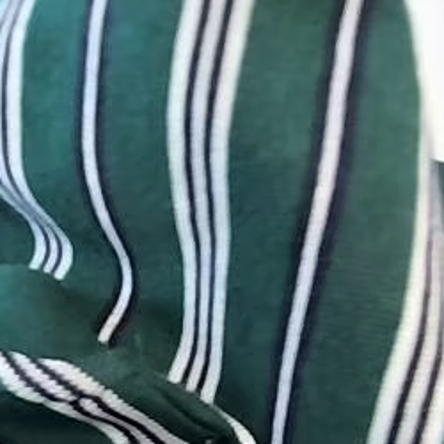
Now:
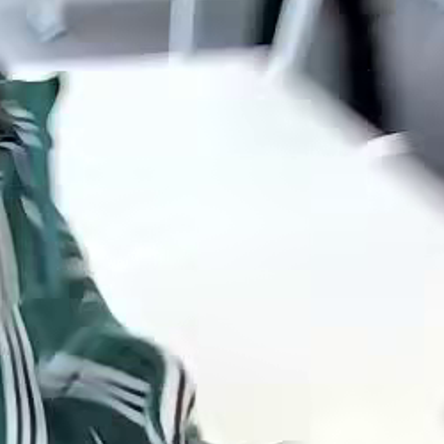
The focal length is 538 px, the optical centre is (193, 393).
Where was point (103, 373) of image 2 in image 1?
moved
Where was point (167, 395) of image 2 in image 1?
moved
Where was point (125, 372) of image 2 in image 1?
moved
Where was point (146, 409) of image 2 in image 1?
moved
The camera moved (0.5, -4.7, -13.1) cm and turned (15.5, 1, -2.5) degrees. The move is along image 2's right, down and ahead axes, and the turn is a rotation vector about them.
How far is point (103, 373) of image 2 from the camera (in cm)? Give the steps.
Match in image 1: it moved, so can't triangulate
Estimated depth ≈ 11.7 cm
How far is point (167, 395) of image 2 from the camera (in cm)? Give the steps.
Match in image 1: it moved, so can't triangulate
Estimated depth ≈ 10.8 cm
